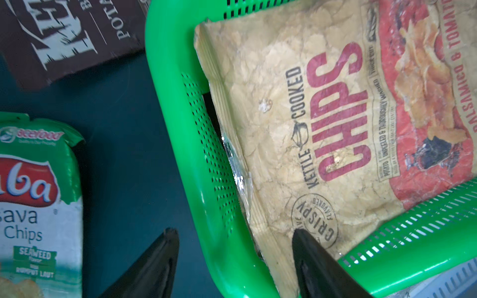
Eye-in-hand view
Question: For the slowest grab of the green basket at x=426, y=241, should the gripper parked at the right or left edge of the picture be used?
Answer: left

Question: If the bag at x=343, y=83 were knocked straight sideways toward the closer of the photo's left and right edges, which edge would it head for, left or right?
Answer: right

Question: Would the green basket at x=426, y=241 appear on the right or left if this photo were shown unmirrored?
Answer: right

